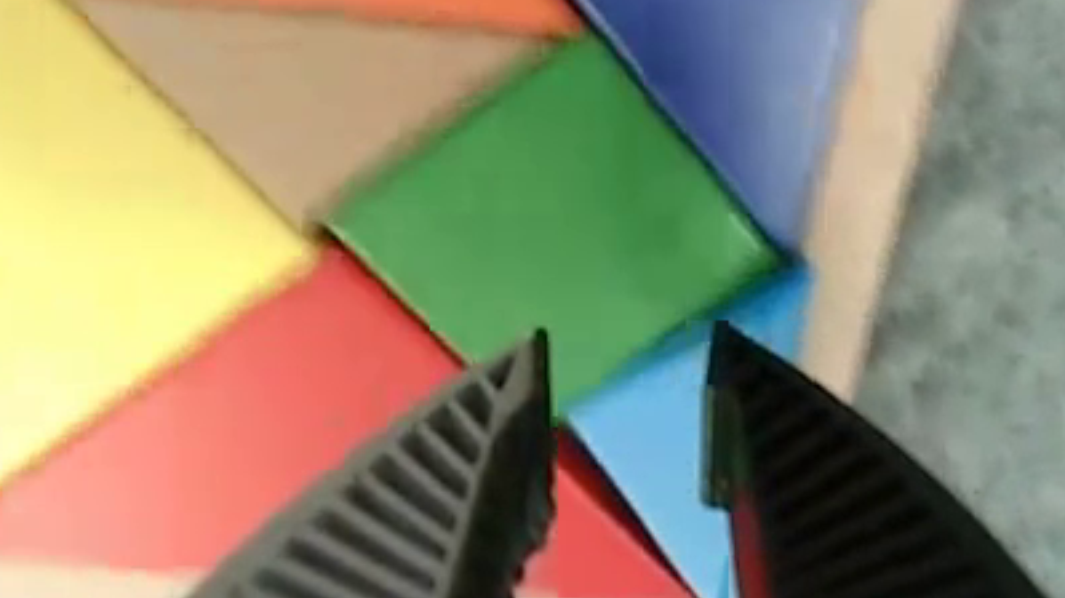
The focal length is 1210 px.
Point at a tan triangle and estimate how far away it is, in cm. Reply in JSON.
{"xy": [300, 84], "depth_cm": 11.7}
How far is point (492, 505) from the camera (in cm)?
10.1
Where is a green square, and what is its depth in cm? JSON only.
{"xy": [556, 217], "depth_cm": 12.5}
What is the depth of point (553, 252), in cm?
12.7
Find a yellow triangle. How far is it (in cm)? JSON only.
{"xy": [20, 188], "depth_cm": 12.1}
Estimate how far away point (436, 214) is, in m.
0.12
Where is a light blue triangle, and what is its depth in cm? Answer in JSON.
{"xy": [663, 468], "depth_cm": 14.1}
